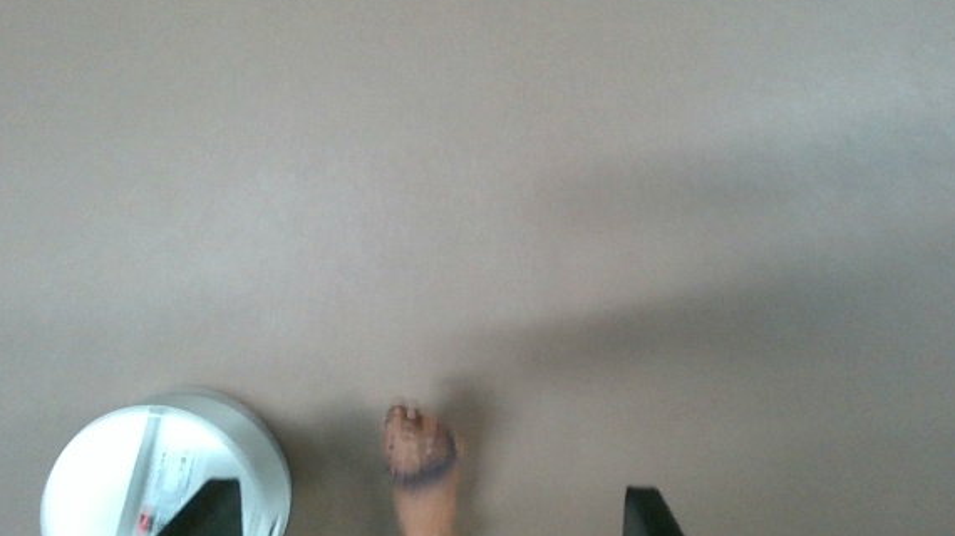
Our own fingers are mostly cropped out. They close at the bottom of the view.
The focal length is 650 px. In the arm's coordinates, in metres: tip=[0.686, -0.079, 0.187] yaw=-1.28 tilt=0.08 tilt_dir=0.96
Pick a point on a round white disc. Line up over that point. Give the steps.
Round white disc: at (134, 486)
Spot straight below the gripper: (472, 382)
Error right in the image ≈ -0.164 m
Error up in the image ≈ -0.041 m
Image right, in the arm's axes = (cos(yaw), sin(yaw)) = (cos(-1.28), sin(-1.28)) = (0.287, -0.958)
Image up, in the arm's axes = (-sin(yaw), cos(yaw)) = (0.958, 0.287)
Move = error right * image right + error up * image up = -0.164 * (0.287, -0.958) + (-0.041) * (0.958, 0.287) = (-0.086, 0.145) m
Goal = tip + move = (0.686, -0.079) + (-0.086, 0.145) = (0.600, 0.066) m
Distance to move = sqrt((-0.086)^2 + 0.145^2) = 0.169 m
Lined up to begin with (within 0.02 m)? 0.169 >= 0.02, so no
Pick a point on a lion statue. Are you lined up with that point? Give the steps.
Lion statue: at (424, 501)
Spot straight below the gripper: (472, 382)
Error right in the image ≈ -0.019 m
Error up in the image ≈ -0.043 m
Image right, in the arm's axes = (cos(yaw), sin(yaw)) = (cos(-1.28), sin(-1.28)) = (0.287, -0.958)
Image up, in the arm's axes = (-sin(yaw), cos(yaw)) = (0.958, 0.287)
Move = error right * image right + error up * image up = -0.019 * (0.287, -0.958) + (-0.043) * (0.958, 0.287) = (-0.047, 0.006) m
Goal = tip + move = (0.686, -0.079) + (-0.047, 0.006) = (0.639, -0.073) m
Distance to move = sqrt((-0.047)^2 + 0.006^2) = 0.047 m
Lined up (within 0.02 m)? 0.047 >= 0.02, so no
